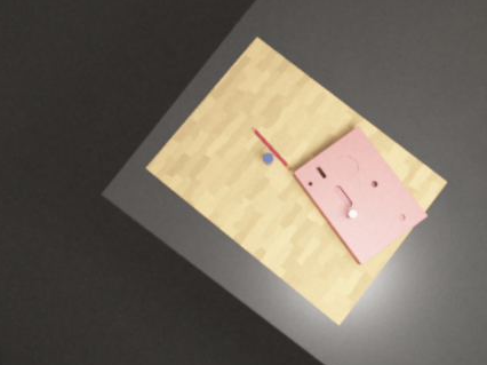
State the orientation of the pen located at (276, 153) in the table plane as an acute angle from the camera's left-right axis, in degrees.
48 deg
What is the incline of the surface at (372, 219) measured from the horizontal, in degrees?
0 deg
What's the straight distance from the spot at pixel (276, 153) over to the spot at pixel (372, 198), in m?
0.19 m
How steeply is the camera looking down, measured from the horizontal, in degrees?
81 deg
